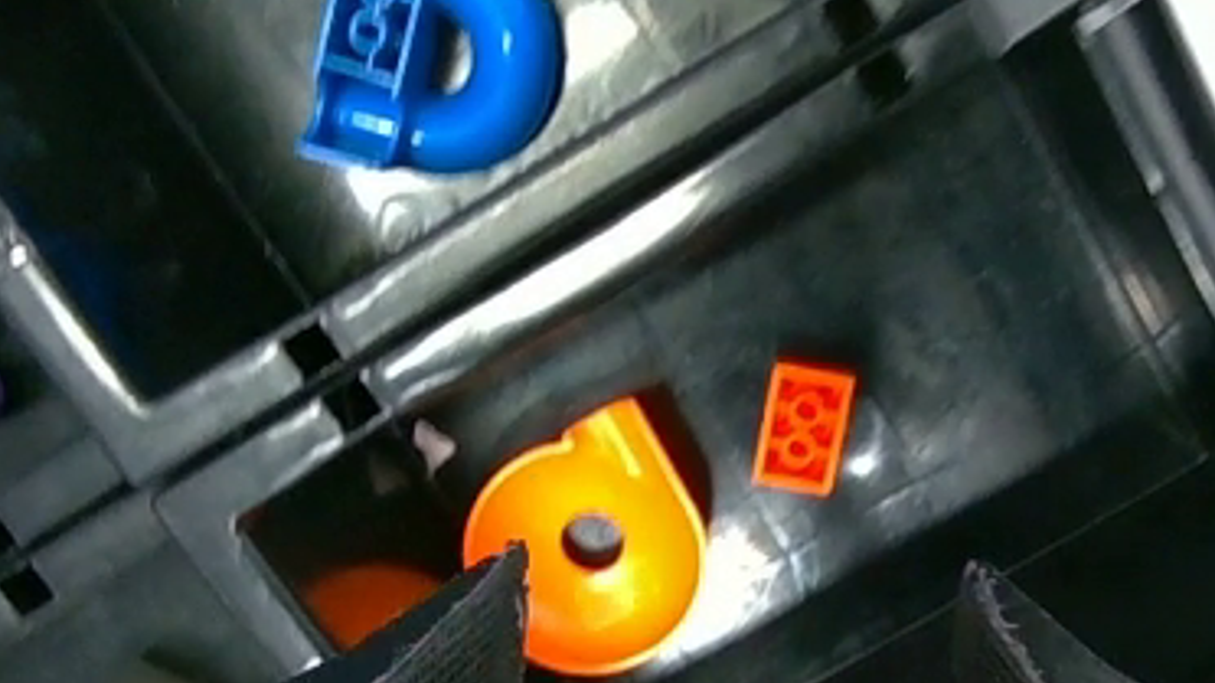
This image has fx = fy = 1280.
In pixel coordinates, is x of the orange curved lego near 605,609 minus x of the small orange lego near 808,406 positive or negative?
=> negative
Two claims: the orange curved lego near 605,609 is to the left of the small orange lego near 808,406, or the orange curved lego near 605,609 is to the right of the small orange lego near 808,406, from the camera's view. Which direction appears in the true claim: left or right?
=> left
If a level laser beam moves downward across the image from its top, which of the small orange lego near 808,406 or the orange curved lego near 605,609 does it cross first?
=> the small orange lego
